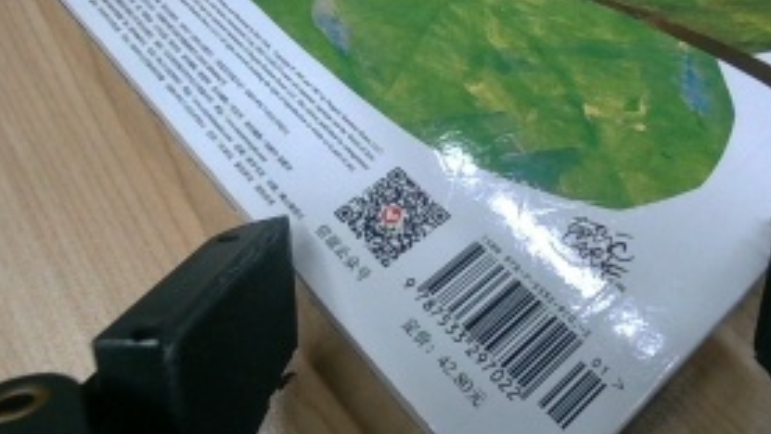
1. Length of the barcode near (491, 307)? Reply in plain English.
2.4cm.
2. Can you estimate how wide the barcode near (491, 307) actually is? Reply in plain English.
Around 1.3cm, I'd say.
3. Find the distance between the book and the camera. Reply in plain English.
11.7cm from the camera.
